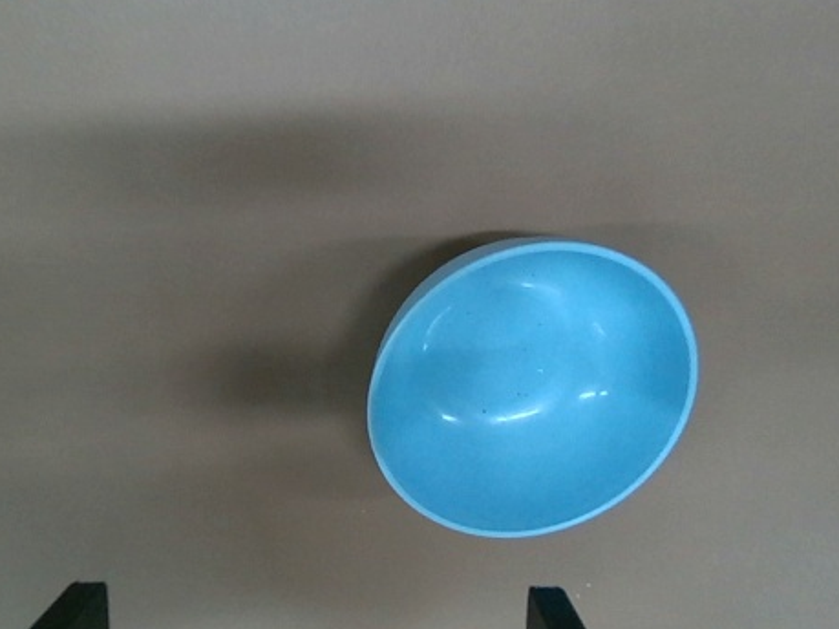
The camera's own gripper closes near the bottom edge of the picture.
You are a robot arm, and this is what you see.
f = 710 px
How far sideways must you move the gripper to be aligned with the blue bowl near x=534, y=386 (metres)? Looks like 0.089 m to the right.
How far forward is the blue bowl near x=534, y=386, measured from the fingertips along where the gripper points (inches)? The blue bowl near x=534, y=386: 6.7 in.
